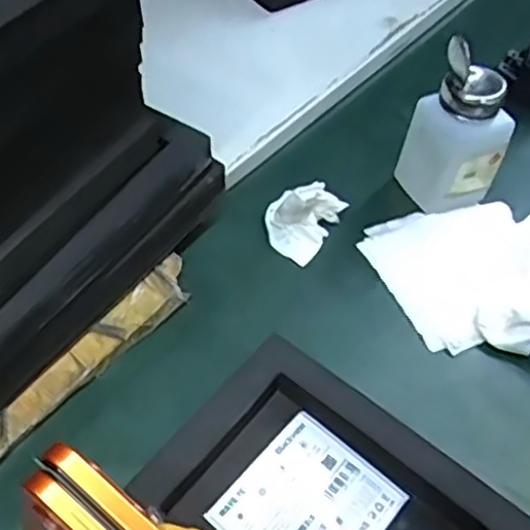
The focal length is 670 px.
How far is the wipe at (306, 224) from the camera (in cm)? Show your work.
Edges: (324, 182), (277, 252)
Actual size ~ 6.0 cm
Size in pixels = sqrt((324 - 277)**2 + (252 - 182)**2) = 84 px
Distance from the camera = focal length * actual size / size in pixels = 670 * 6.0 / 84 = 47.9 cm
